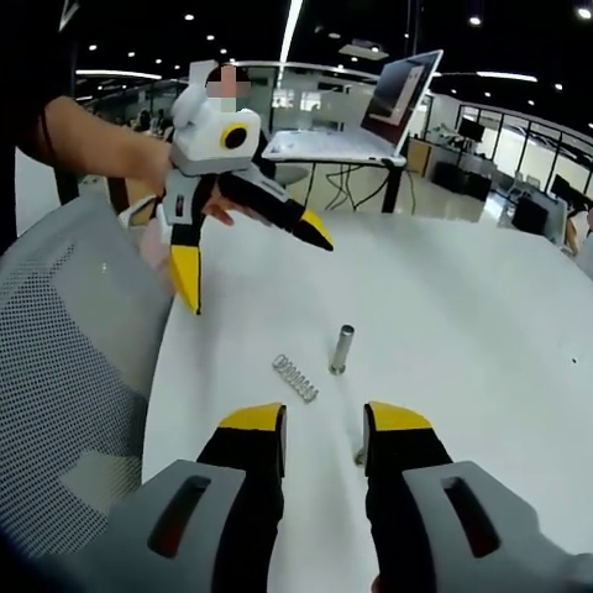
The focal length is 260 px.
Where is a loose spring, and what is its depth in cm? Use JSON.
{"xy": [294, 377], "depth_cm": 24.0}
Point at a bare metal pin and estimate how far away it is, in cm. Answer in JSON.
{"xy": [344, 349], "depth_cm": 22.6}
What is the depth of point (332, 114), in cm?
397.8
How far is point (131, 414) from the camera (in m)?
0.189
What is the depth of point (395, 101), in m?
0.431
